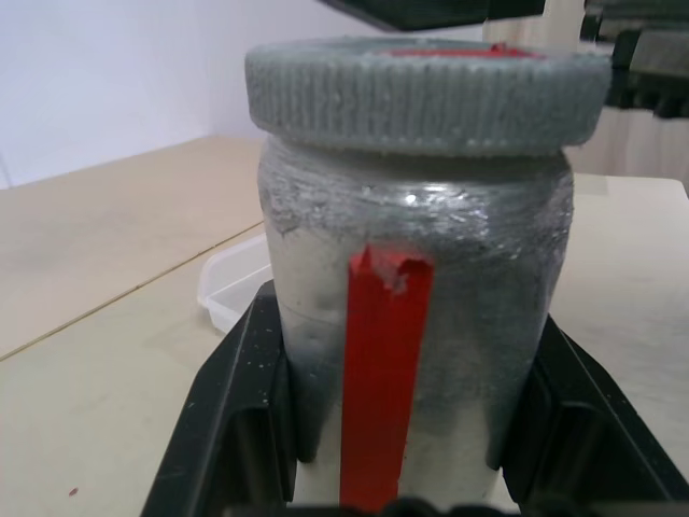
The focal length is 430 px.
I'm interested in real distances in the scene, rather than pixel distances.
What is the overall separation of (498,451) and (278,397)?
0.126ft

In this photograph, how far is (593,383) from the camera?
6.3cm

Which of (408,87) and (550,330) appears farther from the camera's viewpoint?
(550,330)

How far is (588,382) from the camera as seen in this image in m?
0.063

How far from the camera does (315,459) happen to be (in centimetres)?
7.1

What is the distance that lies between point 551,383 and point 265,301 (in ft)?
0.159

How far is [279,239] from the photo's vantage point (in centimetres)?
6.1

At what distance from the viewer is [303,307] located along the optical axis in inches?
2.36

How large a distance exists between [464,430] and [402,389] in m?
0.014

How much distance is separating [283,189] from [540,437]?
0.052 m

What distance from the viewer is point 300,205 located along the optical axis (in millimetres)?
57

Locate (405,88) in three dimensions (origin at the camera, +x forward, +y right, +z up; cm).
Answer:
(5.0, 0.7, 2.0)

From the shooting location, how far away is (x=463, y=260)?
0.177ft

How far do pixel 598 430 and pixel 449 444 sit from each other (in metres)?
0.021

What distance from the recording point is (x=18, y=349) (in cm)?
28.1

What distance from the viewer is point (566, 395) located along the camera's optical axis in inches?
2.37

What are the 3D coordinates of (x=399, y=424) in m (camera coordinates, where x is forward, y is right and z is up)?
(0.061, 0.008, -0.024)

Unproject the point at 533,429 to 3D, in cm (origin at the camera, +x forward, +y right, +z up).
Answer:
(6.4, 2.8, -2.6)
